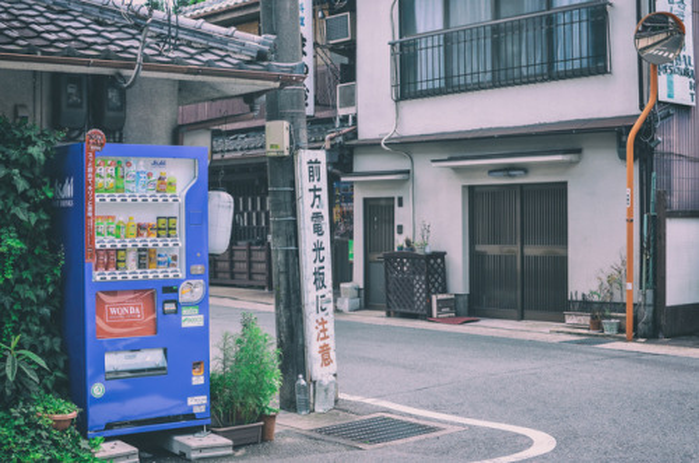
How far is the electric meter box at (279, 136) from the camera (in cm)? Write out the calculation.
Edge pixels: (278, 120), (278, 156)
Actual span ~ 38.6 cm
Apparent span = 156 - 120 = 36 px
Focal length ~ 850 px
Distance = focal length * actual span / apparent span = 850 * 38.6 / 36 = 911.4 cm
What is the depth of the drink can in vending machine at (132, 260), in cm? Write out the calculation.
Edge pixels: (132, 248), (131, 270)
Actual span ~ 19.7 cm
Apparent span = sqrt((132 - 131)**2 + (270 - 248)**2) = 22 px
Distance = focal length * actual span / apparent span = 850 * 19.7 / 22 = 761.1 cm
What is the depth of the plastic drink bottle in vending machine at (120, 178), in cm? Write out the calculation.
Edge pixels: (119, 160), (119, 192)
Actual span ~ 28.5 cm
Apparent span = 192 - 160 = 32 px
Distance = focal length * actual span / apparent span = 850 * 28.5 / 32 = 757.0 cm
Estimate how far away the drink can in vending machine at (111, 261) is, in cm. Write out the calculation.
Edge pixels: (111, 249), (111, 271)
Actual span ~ 18.7 cm
Apparent span = 271 - 249 = 22 px
Distance = focal length * actual span / apparent span = 850 * 18.7 / 22 = 722.5 cm
